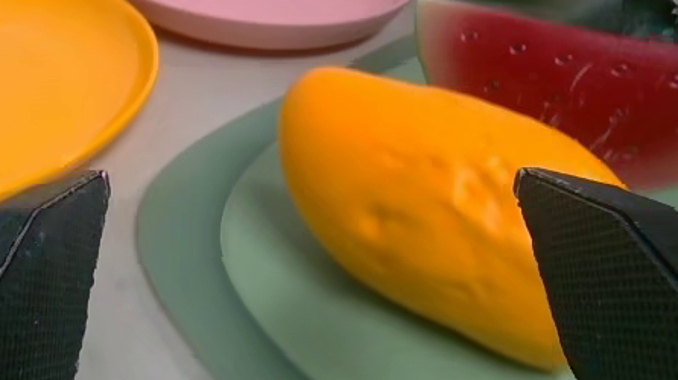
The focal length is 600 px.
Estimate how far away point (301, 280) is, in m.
0.17
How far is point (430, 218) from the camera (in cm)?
13.8
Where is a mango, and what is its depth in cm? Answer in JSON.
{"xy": [400, 169], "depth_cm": 14.2}
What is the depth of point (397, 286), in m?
0.15
